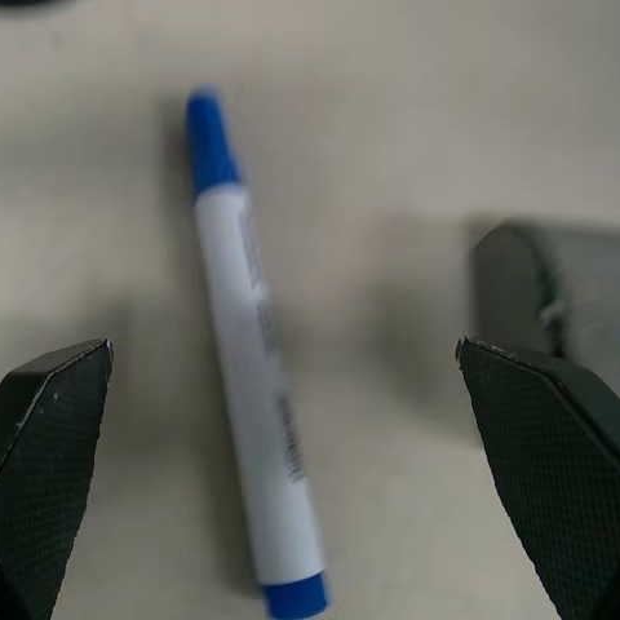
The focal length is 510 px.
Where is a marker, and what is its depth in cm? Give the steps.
Position in the image: (255, 388)
Opposite edges: (219, 359), (277, 349)
Size in pixels = √((277 - 219)² + (359 - 349)²) = 59 px
Physical size ≈ 1.2 cm
Depth = focal length × physical size / size in pixels = 510 × 1.2 / 59 = 10.4 cm
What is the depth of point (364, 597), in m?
0.102
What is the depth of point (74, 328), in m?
0.109
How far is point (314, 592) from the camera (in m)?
0.092
